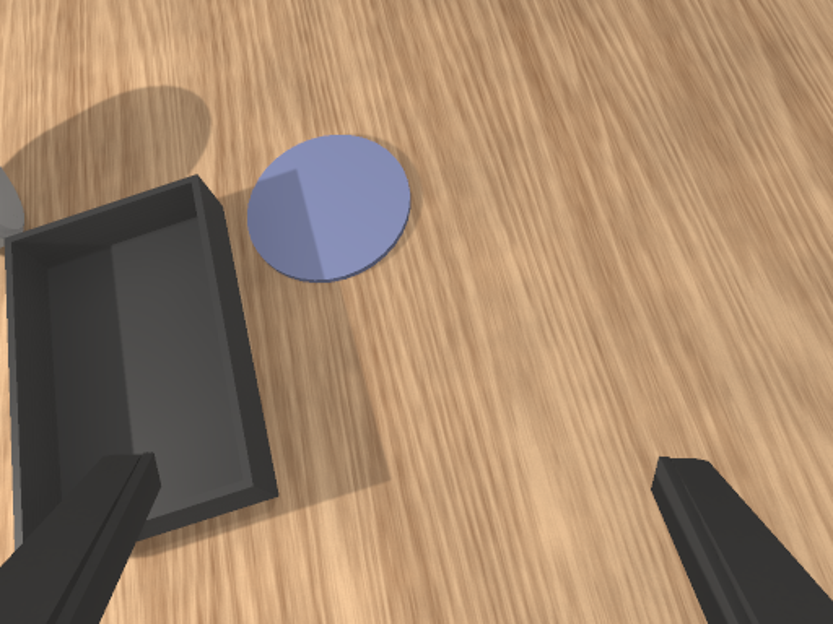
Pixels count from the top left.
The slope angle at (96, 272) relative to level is 0 deg.
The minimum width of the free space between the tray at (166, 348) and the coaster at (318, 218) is 0.5 in.
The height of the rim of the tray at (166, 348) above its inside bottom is 1.2 in.
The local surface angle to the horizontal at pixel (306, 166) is 0 deg.
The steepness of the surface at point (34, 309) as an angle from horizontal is 90 deg.
